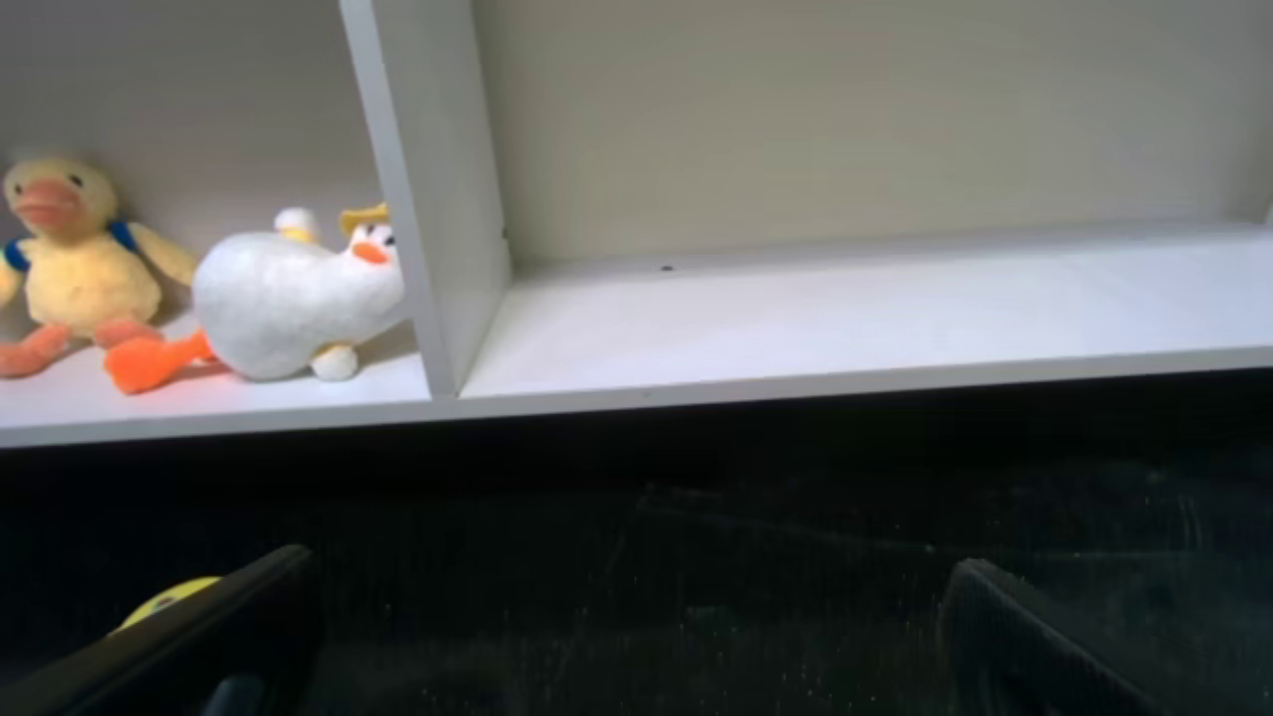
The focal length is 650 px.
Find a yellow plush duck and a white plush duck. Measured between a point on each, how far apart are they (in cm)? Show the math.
Yellow plush duck: pixel (76, 261), depth: about 37.9 cm
White plush duck: pixel (293, 301), depth: about 31.4 cm
Difference across the image: about 16.5 cm
Depth difference = 37.9 - 31.4 = 6.5 cm
Straight-line distance = sqrt(difference across the image^2 + depth difference^2) = sqrt(16.5^2 + 6.5^2) = 17.7 cm
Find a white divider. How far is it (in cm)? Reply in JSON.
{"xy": [412, 40], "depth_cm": 28.6}
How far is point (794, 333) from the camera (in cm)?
35.9
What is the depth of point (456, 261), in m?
0.334
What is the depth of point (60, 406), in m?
0.334
